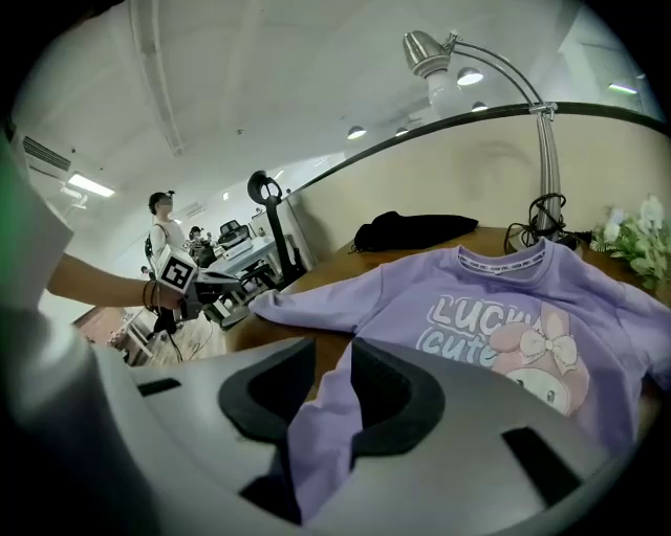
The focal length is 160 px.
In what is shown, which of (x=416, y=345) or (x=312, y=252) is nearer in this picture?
(x=416, y=345)

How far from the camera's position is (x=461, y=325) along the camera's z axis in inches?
5.59

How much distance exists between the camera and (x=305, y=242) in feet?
3.709

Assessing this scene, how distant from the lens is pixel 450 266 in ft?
0.729

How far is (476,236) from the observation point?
297 mm

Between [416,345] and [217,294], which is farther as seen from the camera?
[217,294]

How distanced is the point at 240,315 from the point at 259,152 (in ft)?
13.391

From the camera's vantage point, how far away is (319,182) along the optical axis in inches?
27.01

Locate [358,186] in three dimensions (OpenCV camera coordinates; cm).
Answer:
(8.5, -27.6, 54.5)

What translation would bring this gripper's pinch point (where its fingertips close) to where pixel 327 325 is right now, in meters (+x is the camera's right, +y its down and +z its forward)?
(-0.005, 0.050, 0.139)

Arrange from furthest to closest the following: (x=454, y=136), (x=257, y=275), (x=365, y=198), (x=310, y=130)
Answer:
(x=310, y=130) > (x=257, y=275) > (x=365, y=198) > (x=454, y=136)

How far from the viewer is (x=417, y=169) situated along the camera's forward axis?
363 mm

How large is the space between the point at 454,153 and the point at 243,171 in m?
4.465

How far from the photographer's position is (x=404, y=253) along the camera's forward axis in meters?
0.362

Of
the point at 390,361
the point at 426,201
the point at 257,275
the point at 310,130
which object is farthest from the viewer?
the point at 310,130

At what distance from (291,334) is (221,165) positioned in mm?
4344

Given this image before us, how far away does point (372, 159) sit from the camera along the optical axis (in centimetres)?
44.3

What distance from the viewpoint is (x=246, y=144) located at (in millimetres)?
2807

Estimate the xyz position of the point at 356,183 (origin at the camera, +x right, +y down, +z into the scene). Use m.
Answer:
(0.081, -0.286, 0.539)

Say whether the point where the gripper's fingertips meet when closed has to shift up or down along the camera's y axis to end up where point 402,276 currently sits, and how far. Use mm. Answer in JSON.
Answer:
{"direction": "up", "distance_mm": 28}

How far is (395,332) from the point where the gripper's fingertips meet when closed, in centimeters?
11.0

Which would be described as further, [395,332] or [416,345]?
[395,332]

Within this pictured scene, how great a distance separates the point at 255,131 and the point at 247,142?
31.0 centimetres

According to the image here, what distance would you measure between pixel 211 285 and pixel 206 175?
13.998ft

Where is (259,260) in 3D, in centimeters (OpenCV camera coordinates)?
(-58.1, -1.3, 115.3)

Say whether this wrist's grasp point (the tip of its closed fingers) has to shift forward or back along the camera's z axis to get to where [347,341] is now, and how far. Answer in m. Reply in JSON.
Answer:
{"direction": "forward", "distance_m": 0.107}

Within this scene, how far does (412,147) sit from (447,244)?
0.885ft
